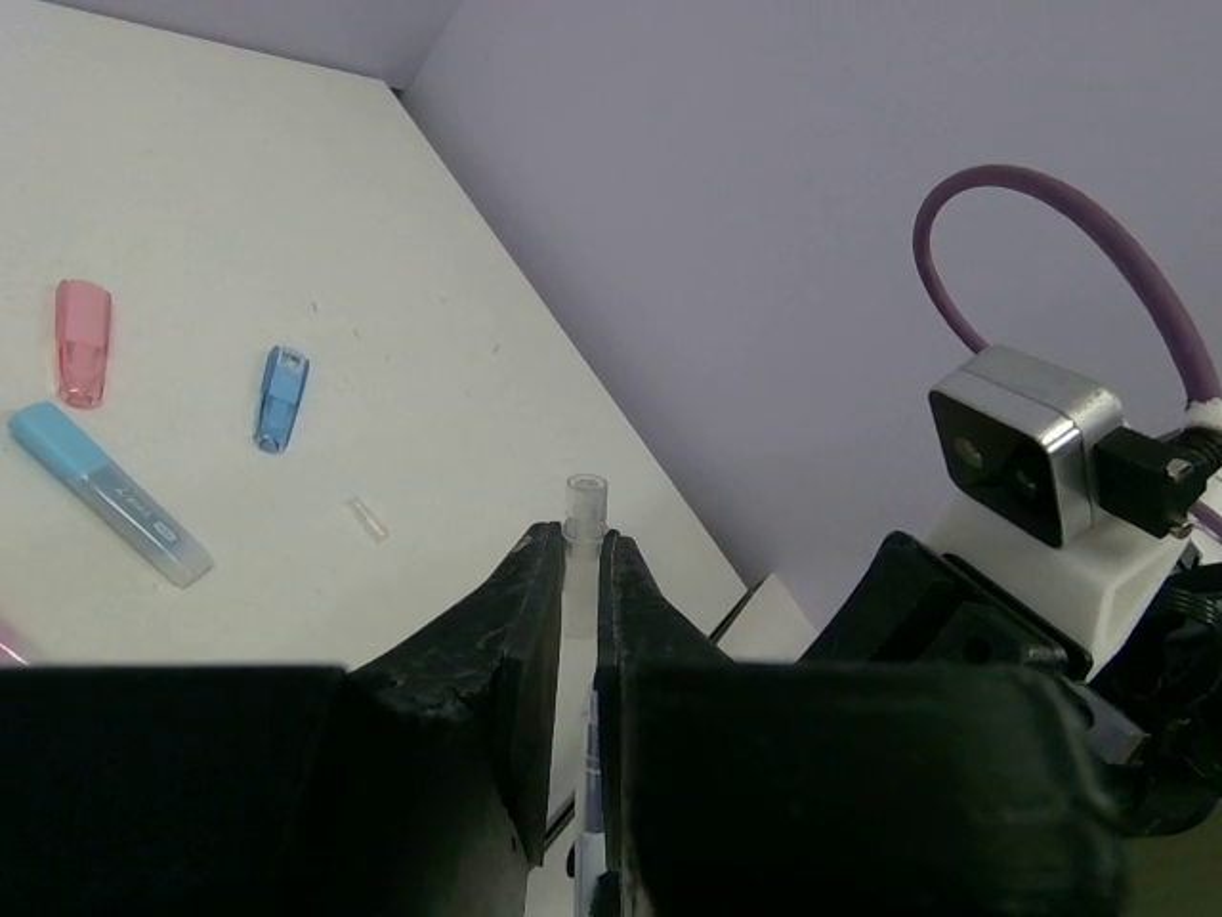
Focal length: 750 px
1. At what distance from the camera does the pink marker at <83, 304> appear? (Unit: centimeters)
43.0 cm.
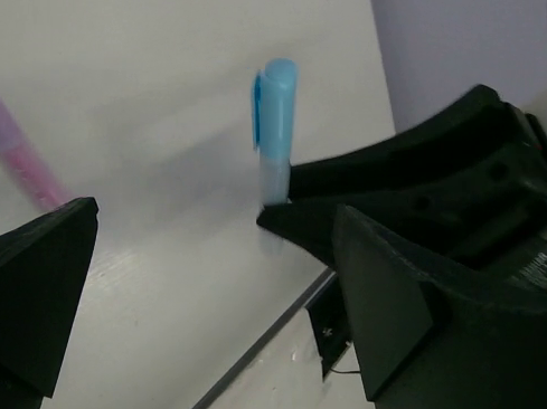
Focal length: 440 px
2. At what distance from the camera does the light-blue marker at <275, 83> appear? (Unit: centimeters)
17.3 cm.
